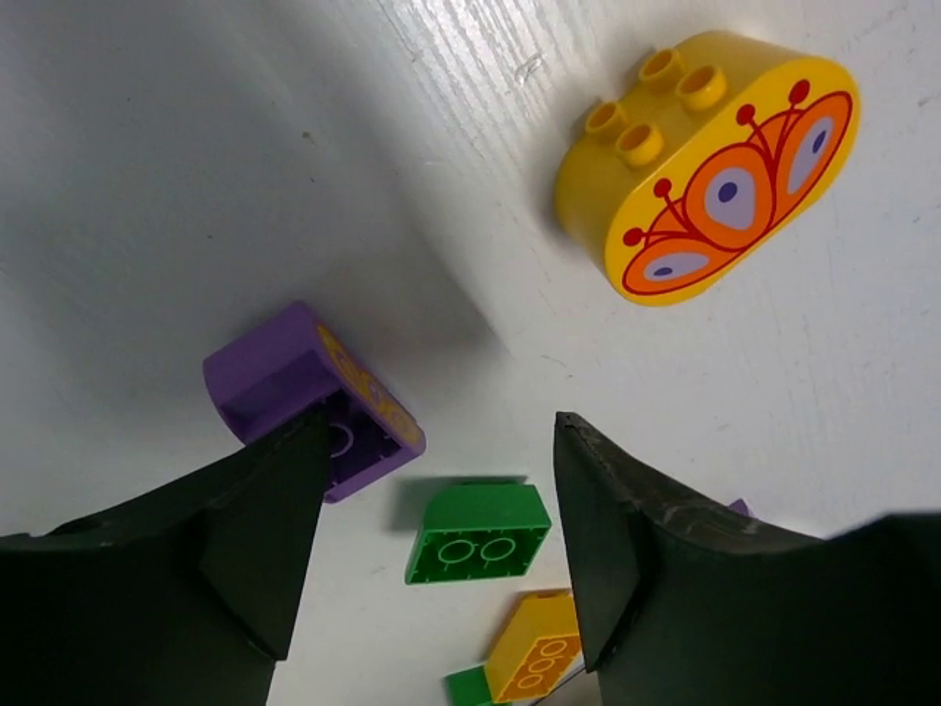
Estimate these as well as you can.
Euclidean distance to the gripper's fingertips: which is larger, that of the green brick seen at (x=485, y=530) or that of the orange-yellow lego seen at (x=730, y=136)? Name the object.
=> The orange-yellow lego
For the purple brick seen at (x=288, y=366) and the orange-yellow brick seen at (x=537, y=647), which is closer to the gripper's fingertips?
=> The purple brick
